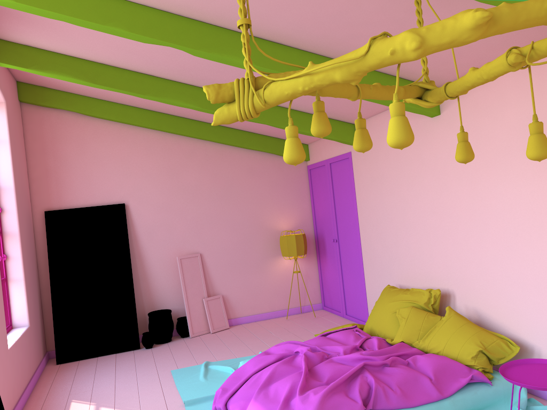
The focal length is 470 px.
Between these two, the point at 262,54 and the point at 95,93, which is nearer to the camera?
the point at 262,54

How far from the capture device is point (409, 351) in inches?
175

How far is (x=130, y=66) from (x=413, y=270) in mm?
4167

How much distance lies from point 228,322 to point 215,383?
2623 mm

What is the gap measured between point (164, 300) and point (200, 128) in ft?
9.36

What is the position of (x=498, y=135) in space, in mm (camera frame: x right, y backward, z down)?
(2010, -4229, -666)

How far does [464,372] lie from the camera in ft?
13.3

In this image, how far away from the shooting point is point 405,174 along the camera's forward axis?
222 inches

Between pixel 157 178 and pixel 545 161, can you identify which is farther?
pixel 157 178

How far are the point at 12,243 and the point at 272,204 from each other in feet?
13.1

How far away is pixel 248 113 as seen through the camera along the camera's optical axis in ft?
7.08

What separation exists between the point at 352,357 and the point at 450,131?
2.45 m

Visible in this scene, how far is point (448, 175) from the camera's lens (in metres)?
4.91

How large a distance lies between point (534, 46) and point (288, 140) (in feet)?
3.67

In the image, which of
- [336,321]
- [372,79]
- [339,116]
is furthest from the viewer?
[336,321]

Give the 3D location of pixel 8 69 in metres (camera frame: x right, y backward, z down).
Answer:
(-3.59, -6.41, -1.91)

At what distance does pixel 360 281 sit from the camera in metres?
7.01

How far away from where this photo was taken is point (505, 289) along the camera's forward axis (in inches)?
171

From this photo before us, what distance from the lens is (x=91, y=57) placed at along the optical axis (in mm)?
5493

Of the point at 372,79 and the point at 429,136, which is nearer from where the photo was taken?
the point at 372,79

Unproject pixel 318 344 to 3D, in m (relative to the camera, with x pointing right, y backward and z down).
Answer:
(0.47, -4.98, 1.41)

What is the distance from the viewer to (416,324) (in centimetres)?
478

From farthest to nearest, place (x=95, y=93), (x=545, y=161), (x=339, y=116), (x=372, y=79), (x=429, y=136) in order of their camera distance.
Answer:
(x=95, y=93)
(x=339, y=116)
(x=429, y=136)
(x=372, y=79)
(x=545, y=161)
